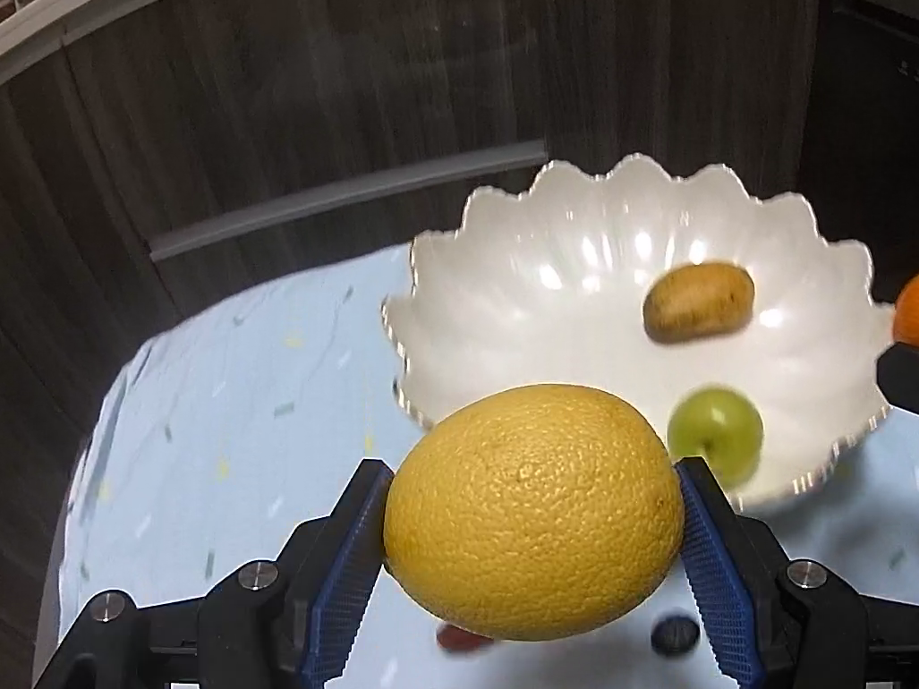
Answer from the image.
Suppose you list the objects from nearest to farthest relative to the camera. Is the lemon listed earlier than the brown oval fruit at (x=693, y=302)? Yes.
If we want the brown oval fruit at (x=693, y=302) and the lemon less likely to touch, which way should the brown oval fruit at (x=693, y=302) be nudged sideways in the picture, right or left? Right.
To bring the lemon toward the brown oval fruit at (x=693, y=302), should the gripper drag it leftward in the image? No.
